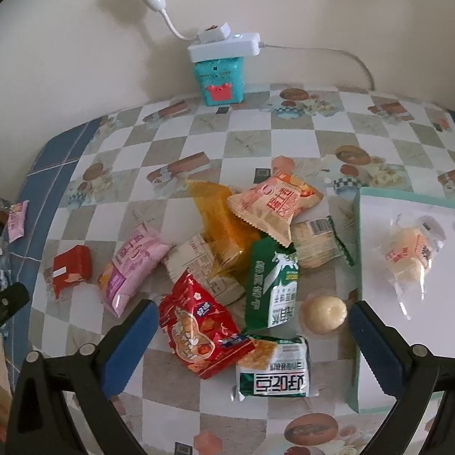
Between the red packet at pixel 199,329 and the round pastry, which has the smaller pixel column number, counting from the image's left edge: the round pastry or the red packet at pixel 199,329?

the red packet

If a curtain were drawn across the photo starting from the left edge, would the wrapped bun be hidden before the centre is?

no

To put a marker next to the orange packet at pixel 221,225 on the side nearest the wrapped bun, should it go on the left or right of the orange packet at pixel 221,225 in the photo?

right

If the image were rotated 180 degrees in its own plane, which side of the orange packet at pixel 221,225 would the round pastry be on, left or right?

left

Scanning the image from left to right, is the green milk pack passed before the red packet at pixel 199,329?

no

